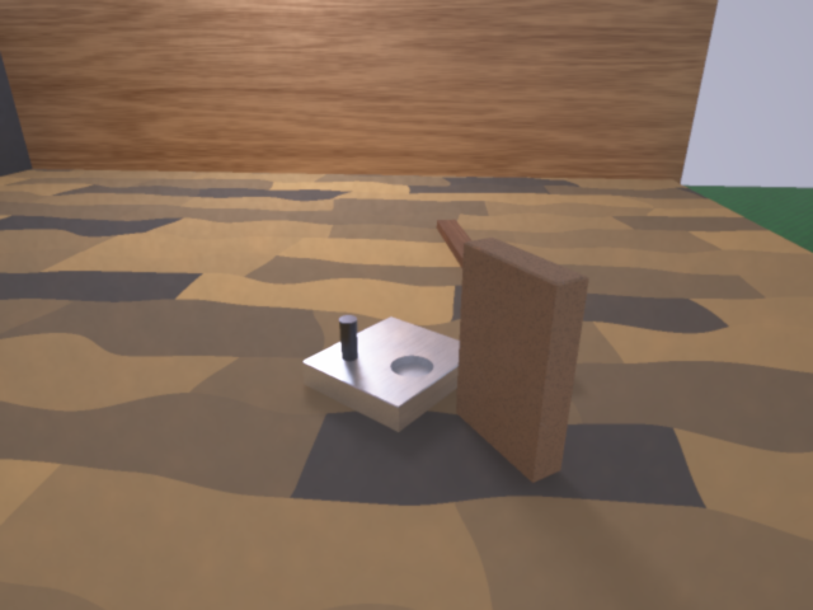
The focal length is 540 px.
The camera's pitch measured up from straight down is 66 degrees.
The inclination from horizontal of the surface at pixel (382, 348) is 0 degrees.
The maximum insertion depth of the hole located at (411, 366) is 0.5 cm.
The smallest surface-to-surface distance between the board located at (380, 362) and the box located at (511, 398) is 1.2 cm.
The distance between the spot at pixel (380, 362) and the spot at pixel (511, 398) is 8.1 cm.
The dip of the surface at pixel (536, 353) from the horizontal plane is 90 degrees.
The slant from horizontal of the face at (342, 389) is 89 degrees.
